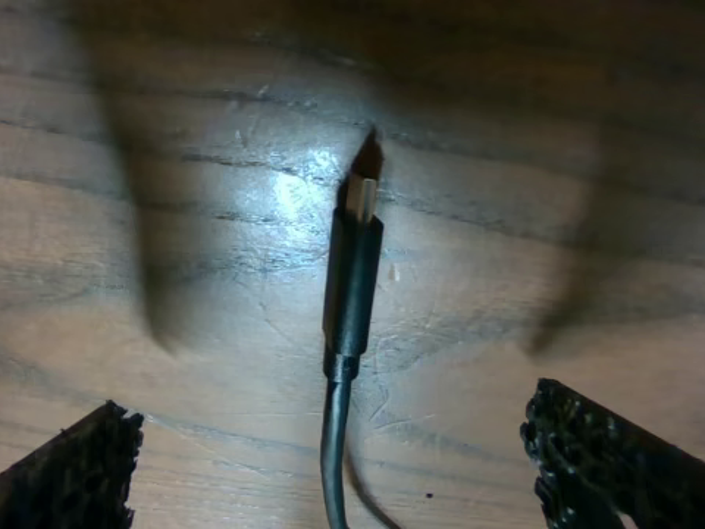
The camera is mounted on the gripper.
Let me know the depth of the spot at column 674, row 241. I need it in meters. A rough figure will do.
0.09 m.

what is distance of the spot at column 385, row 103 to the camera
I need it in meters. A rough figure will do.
0.07 m.

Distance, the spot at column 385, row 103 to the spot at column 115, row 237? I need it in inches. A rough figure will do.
2 in.

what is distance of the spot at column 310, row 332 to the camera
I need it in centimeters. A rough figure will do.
10 cm.

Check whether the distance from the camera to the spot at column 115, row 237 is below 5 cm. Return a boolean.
False

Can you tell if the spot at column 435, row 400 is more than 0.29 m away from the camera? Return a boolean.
False

